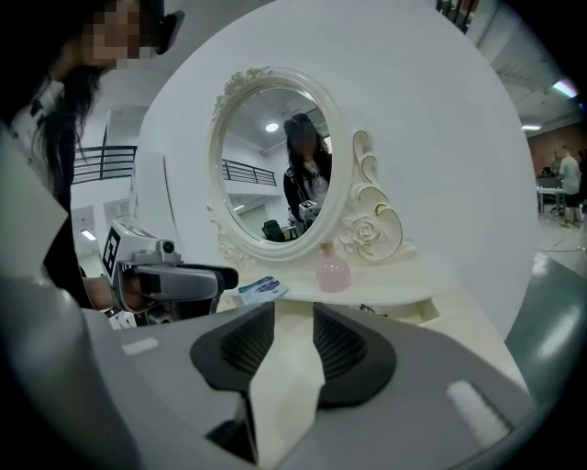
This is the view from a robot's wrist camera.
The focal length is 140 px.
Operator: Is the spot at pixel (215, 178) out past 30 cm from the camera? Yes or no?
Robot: Yes.
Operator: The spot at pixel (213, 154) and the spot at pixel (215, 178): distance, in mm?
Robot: 99 mm.
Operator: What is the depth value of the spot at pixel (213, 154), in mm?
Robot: 466 mm.
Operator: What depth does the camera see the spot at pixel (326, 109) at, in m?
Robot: 0.269 m.
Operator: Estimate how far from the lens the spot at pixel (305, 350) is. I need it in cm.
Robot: 23.6 cm.
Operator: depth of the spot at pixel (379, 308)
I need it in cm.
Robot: 20.3 cm.
